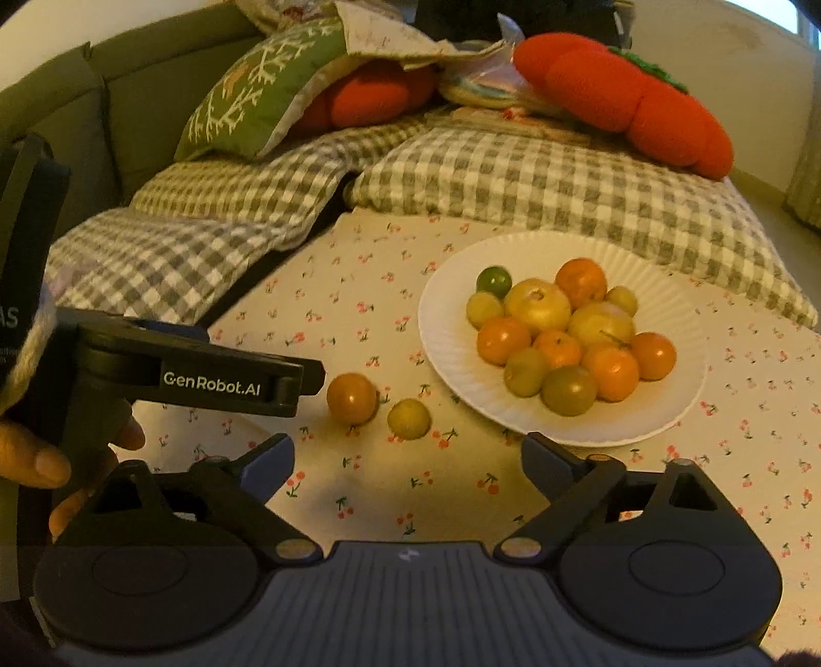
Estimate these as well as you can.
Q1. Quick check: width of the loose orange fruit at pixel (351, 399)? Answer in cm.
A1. Looks like 3.5 centimeters.

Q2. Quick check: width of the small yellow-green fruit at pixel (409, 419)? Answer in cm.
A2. Looks like 2.7 centimeters.

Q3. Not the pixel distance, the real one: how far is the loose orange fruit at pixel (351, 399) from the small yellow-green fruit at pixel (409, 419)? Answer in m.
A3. Straight line: 0.040 meters.

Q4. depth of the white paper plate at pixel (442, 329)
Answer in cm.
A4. Approximately 25.6 centimeters.

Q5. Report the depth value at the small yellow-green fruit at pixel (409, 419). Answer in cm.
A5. I'd say 23.0 centimeters.

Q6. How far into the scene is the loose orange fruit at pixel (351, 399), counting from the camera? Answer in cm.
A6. 24.1 centimeters.

